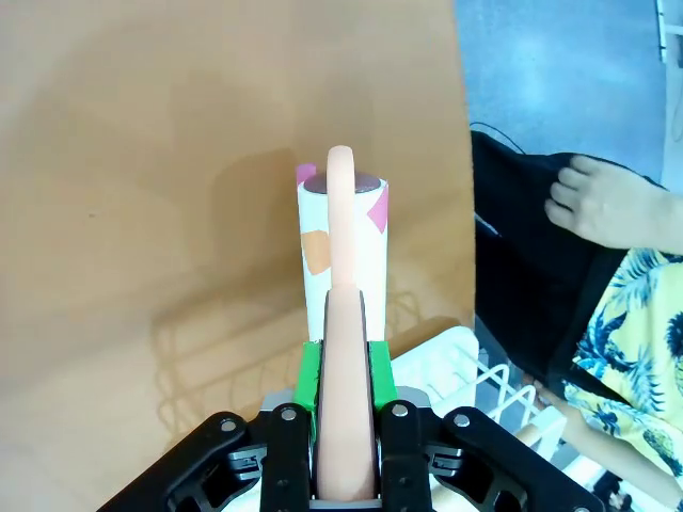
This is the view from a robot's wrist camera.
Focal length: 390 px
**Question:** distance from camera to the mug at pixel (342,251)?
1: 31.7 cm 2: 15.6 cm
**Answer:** 2: 15.6 cm

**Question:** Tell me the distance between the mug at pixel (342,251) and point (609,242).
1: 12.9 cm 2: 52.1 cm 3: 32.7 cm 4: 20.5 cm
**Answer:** 3: 32.7 cm

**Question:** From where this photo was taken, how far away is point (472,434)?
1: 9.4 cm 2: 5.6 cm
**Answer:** 1: 9.4 cm

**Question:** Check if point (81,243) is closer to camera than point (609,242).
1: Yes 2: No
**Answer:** 1: Yes

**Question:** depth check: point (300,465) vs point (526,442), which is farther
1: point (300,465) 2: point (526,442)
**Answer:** 2: point (526,442)

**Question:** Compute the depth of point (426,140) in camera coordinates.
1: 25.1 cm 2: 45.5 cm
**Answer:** 1: 25.1 cm

